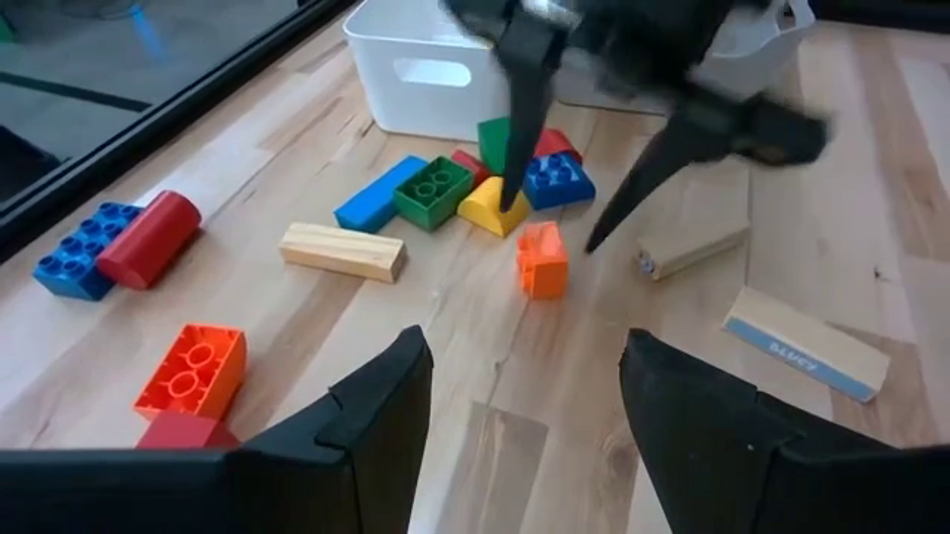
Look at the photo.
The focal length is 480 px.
[request] In the real world, how wide is the orange brick at <542, 254>?
[reply] Maybe 3.0cm.
[request] How far does the red block at <134, 260> extend at its longest?
[reply] It comes to about 6.5cm.
[request] Give me a length estimate for the orange brick at <542, 254>.
[reply] 4.5cm or so.
